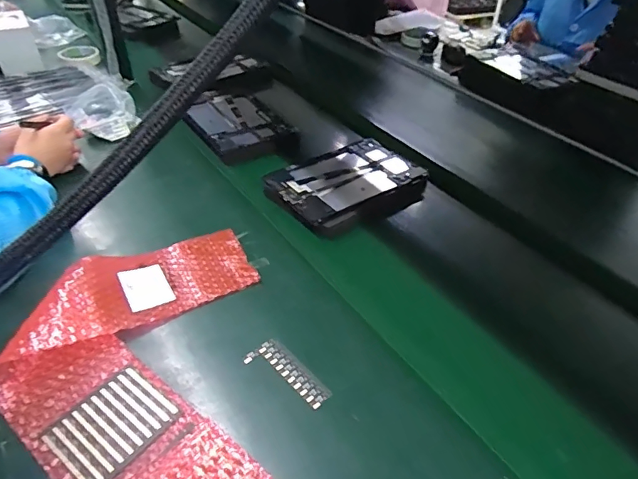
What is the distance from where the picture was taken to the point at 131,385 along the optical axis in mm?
468

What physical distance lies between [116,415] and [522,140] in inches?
36.15

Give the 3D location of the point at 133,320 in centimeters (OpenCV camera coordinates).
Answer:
(-21.2, 9.3, 52.6)

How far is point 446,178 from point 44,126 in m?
0.635

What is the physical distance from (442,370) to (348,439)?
12.5 centimetres

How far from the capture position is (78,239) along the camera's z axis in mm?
653

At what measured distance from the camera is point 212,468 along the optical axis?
402mm

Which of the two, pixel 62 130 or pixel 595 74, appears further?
pixel 595 74

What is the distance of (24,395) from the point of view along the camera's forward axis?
46.4 centimetres

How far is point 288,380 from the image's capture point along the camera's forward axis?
1.565 feet

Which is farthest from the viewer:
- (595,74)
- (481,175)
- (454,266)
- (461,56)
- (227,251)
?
(461,56)

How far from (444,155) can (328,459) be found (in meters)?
0.787

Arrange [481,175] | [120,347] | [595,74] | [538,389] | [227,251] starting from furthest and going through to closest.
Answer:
1. [481,175]
2. [595,74]
3. [227,251]
4. [120,347]
5. [538,389]

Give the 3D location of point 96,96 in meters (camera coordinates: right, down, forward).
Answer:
(-0.405, -0.259, 0.859)

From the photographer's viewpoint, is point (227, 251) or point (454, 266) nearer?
point (227, 251)

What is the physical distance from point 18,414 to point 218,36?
128.5 centimetres

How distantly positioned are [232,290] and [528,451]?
0.369m

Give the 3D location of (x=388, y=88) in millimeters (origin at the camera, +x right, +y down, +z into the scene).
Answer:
(169, -365, 1106)

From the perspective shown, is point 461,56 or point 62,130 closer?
point 62,130

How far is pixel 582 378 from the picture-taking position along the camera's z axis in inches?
21.79

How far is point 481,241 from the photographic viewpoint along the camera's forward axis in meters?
0.711

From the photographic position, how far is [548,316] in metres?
0.620

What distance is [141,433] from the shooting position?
436mm
